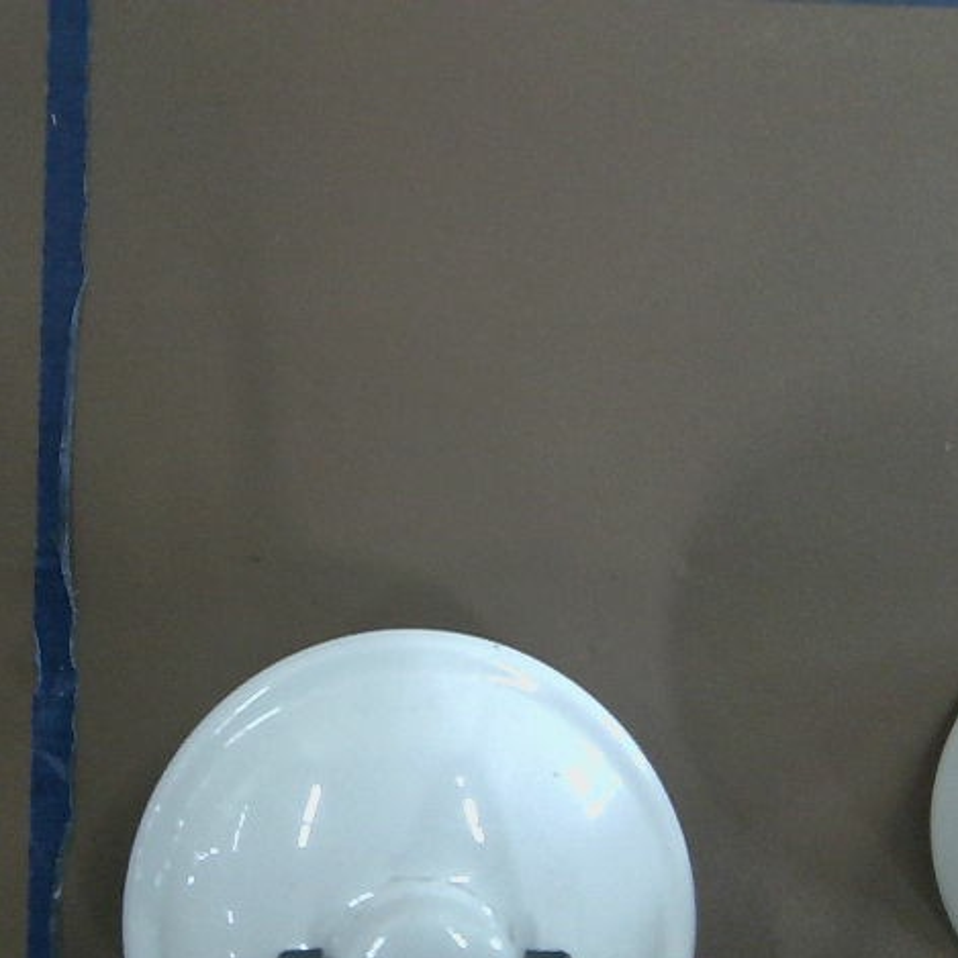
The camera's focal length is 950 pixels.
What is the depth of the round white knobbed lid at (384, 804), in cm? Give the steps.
True size ≈ 10.6 cm
Edges: (148, 804), (671, 804)
Size in pixels = 671 - 148 = 523 px
Depth = focal length × true size / size in pixels = 950 × 10.6 / 523 = 19.3 cm
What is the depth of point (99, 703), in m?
0.207
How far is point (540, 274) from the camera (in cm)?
21.2
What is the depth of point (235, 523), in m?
0.209
